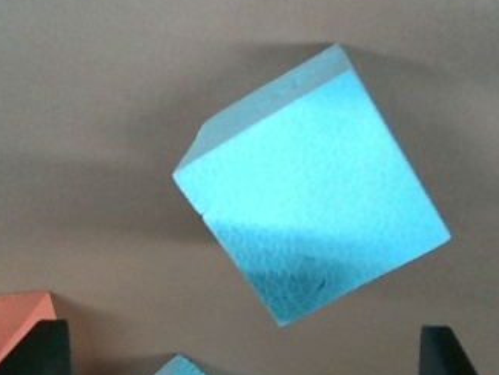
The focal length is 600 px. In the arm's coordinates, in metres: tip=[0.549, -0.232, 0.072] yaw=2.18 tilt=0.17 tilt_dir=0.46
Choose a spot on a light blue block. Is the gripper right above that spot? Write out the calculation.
Light blue block: at (309, 185)
Going straight down, the gripper lands at: (261, 235)
Offset right in the picture ≈ 0.019 m
Offset up in the picture ≈ 0.044 m
Picture right, in the arm's axes = (cos(yaw), sin(yaw)) = (cos(2.18), sin(2.18)) = (-0.572, 0.820)
Picture up, in the arm's axes = (-sin(yaw), cos(yaw)) = (-0.820, -0.572)
Move = offset right × picture right + offset up × picture up = 0.019 × (-0.572, 0.820) + 0.044 × (-0.820, -0.572) = (-0.047, -0.010) m
Target = tip + move = (0.549, -0.232) + (-0.047, -0.010) = (0.502, -0.242) m
Distance to move = √((-0.047)² + (-0.010)²) = 0.048 m
Lined up (within 0.02 m)? 0.048 ≥ 0.02, so no
